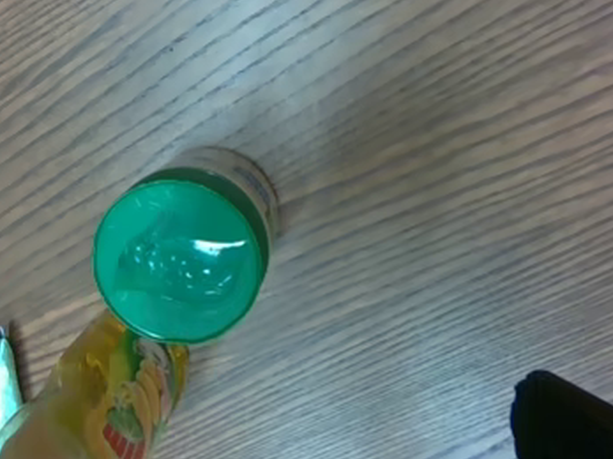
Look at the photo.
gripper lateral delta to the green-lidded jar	0.02 m left
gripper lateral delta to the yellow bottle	0.06 m left
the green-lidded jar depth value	0.21 m
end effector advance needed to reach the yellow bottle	0.08 m
